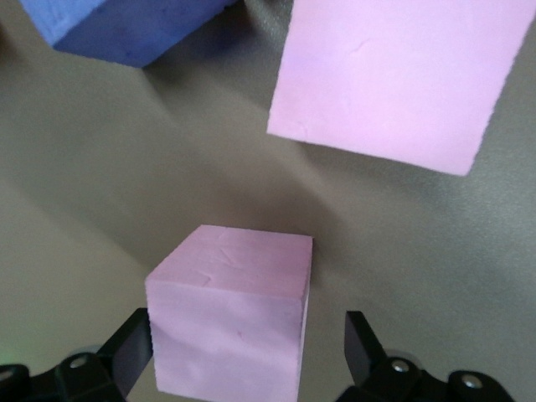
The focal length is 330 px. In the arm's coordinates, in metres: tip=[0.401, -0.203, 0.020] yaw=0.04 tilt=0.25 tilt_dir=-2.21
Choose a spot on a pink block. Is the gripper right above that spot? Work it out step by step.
Pink block: pixel (228, 295)
Going straight down, the gripper lands at: (250, 327)
Gap right in the picture ≈ 0.000 m
Gap up in the picture ≈ 0.037 m
Picture right, in the arm's axes = (cos(yaw), sin(yaw)) = (cos(0.04), sin(0.04)) = (0.999, 0.040)
Picture up, in the arm's axes = (-sin(yaw), cos(yaw)) = (-0.040, 0.999)
Move = gap right × picture right + gap up × picture up = 0.000 × (0.999, 0.040) + 0.037 × (-0.040, 0.999) = (-0.001, 0.037) m
Target = tip + move = (0.401, -0.203) + (-0.001, 0.037) = (0.400, -0.166) m
Distance to move = √((-0.001)² + 0.037²) = 0.037 m
Lined up (within 0.02 m)? 0.037 ≥ 0.02, so no
